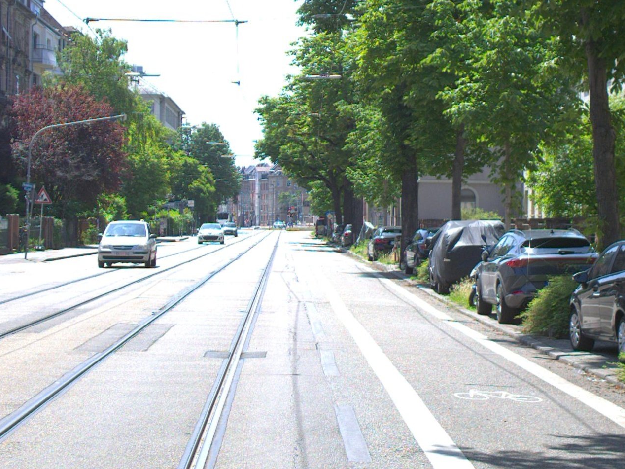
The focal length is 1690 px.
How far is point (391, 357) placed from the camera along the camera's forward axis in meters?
19.3

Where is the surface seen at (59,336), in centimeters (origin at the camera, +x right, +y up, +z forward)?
(-312, -126, 2083)

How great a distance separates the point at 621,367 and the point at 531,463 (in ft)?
27.0

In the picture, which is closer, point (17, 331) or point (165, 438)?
point (165, 438)

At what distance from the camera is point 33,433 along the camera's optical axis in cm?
1171

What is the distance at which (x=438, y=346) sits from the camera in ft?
70.1

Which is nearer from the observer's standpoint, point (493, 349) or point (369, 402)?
point (369, 402)

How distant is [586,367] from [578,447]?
7.68 meters

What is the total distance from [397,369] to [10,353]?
4.18 m

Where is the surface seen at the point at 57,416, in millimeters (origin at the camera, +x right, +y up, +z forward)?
(-1927, -1366, 12734)

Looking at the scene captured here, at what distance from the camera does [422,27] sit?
147 ft

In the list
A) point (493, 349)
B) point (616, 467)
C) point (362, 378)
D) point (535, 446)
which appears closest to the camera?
point (616, 467)

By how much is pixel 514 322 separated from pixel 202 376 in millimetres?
12392

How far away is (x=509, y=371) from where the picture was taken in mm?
18200

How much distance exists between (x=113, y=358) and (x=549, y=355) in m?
5.99

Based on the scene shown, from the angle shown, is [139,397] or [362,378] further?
[362,378]

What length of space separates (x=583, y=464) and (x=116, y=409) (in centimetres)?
401

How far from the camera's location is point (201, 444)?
11.4 meters

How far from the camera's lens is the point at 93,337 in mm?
20949

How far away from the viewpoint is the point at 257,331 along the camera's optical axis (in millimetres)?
23247

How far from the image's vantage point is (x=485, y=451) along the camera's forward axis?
11.4 metres

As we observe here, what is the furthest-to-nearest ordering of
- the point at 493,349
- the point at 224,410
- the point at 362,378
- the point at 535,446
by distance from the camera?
the point at 493,349, the point at 362,378, the point at 224,410, the point at 535,446

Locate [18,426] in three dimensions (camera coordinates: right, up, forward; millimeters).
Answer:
(-2122, -1373, 12135)
